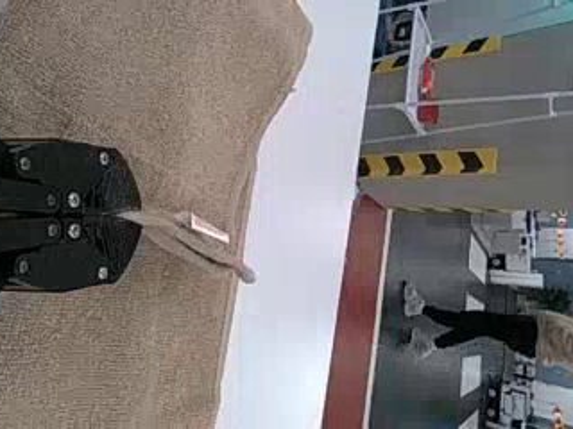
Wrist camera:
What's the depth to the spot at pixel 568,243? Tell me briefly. 11.801 metres.
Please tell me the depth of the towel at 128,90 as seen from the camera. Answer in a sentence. The towel at 128,90 sits about 0.226 metres away.
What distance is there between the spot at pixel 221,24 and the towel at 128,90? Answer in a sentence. They're about 0.095 metres apart.
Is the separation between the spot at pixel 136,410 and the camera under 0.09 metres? nope
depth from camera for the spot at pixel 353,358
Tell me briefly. 2.611 metres, roughly.
